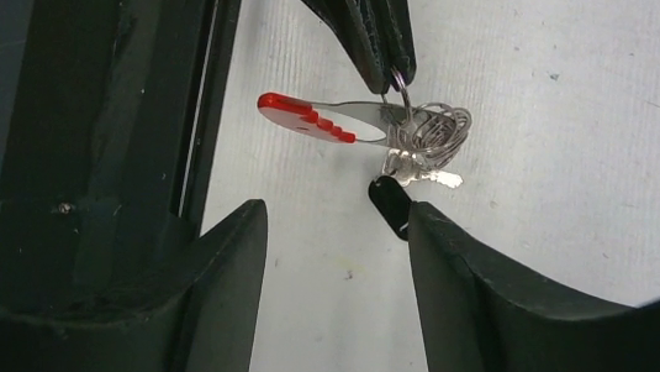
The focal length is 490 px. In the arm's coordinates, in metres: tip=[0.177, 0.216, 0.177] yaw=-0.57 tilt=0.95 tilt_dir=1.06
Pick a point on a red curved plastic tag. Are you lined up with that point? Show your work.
Red curved plastic tag: pixel (296, 115)
Where the gripper would land, going straight down: (362, 201)
Error right in the image: about -0.018 m
Error up in the image: about 0.036 m
Image right, in the arm's axes = (cos(yaw), sin(yaw)) = (cos(-0.57), sin(-0.57)) = (0.842, -0.540)
Image up, in the arm's axes = (-sin(yaw), cos(yaw)) = (0.540, 0.842)
Move = error right * image right + error up * image up = -0.018 * (0.842, -0.540) + 0.036 * (0.540, 0.842) = (0.004, 0.040) m
Target = tip + move = (0.177, 0.216) + (0.004, 0.040) = (0.181, 0.256) m
Distance to move = sqrt(0.004^2 + 0.040^2) = 0.040 m
Lined up (within 0.02 m)? 0.040 >= 0.02, so no
